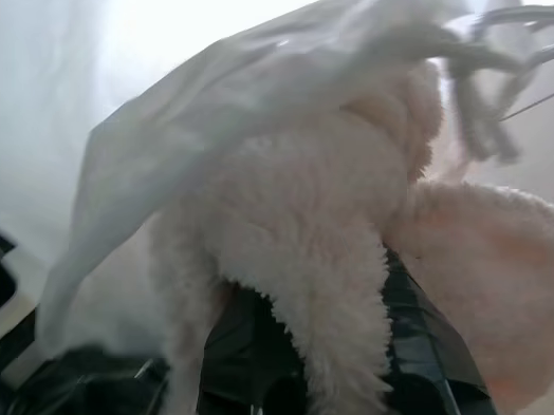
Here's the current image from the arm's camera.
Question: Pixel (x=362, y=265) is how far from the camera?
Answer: The camera is 2.6 in from pixel (x=362, y=265).

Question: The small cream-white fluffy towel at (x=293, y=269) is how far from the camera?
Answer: The camera is 2.4 in from the small cream-white fluffy towel at (x=293, y=269).

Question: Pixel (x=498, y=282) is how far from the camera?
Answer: The camera is 4.0 in from pixel (x=498, y=282).

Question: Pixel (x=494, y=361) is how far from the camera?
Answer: The camera is 4.0 in from pixel (x=494, y=361).

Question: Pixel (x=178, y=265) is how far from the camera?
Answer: The camera is 3.1 in from pixel (x=178, y=265).

